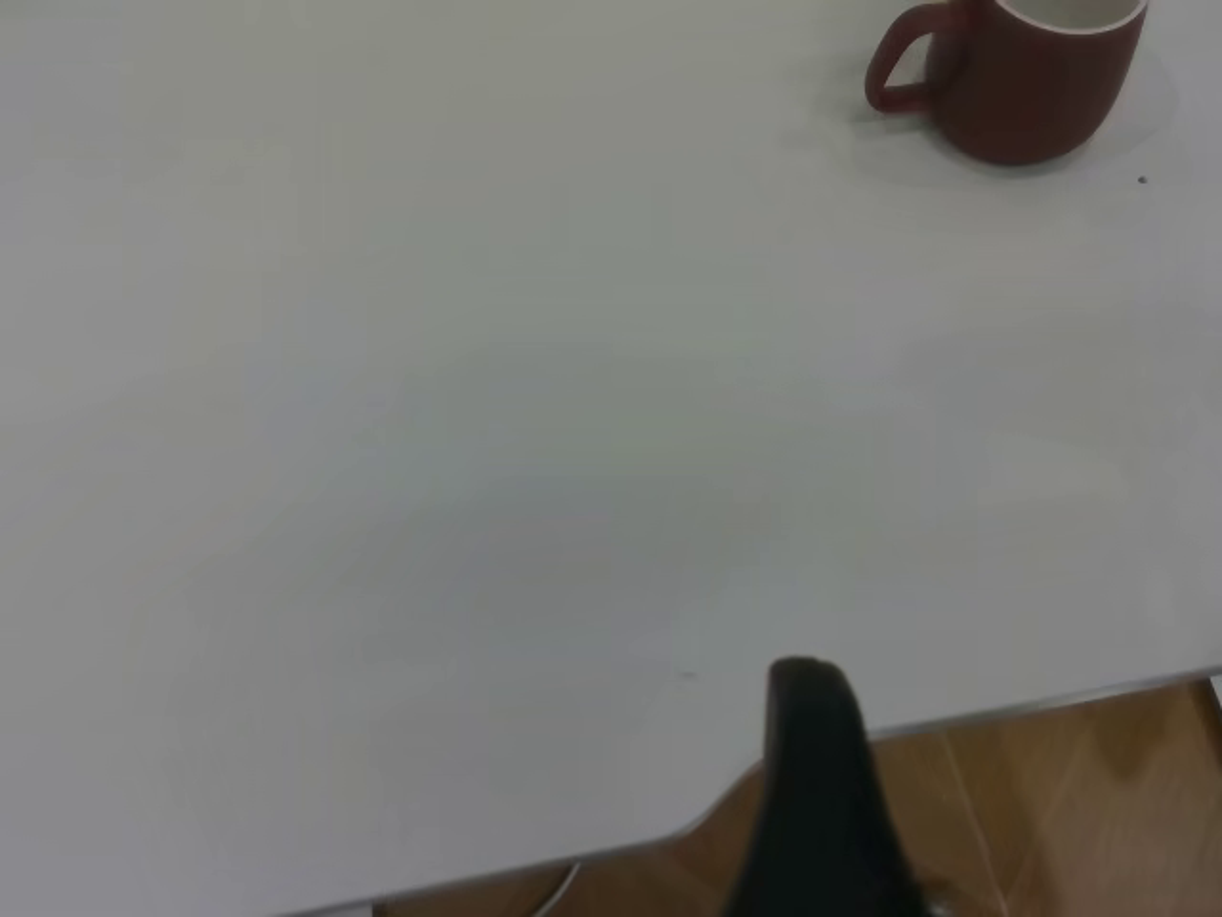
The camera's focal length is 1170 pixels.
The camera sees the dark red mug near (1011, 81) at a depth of 0.55 metres.
